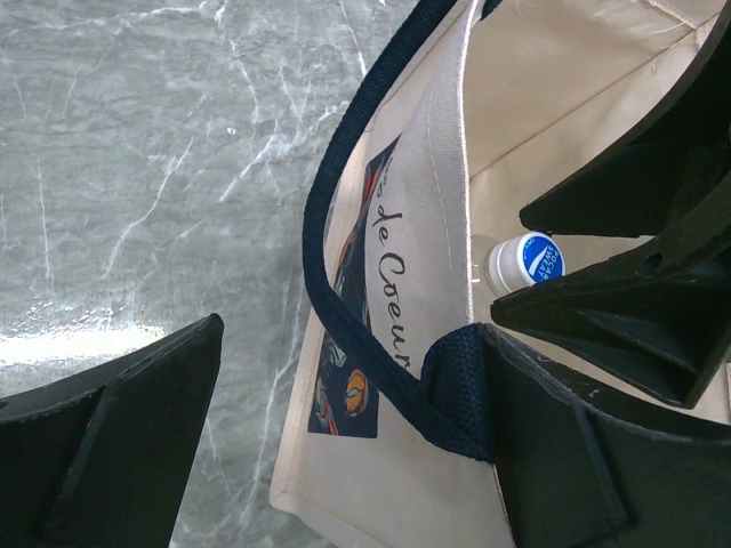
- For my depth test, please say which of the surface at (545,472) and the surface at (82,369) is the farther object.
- the surface at (82,369)
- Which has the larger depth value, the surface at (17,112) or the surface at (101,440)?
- the surface at (17,112)
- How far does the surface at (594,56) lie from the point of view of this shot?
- 29.9 centimeters
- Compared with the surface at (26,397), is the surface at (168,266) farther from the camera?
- yes
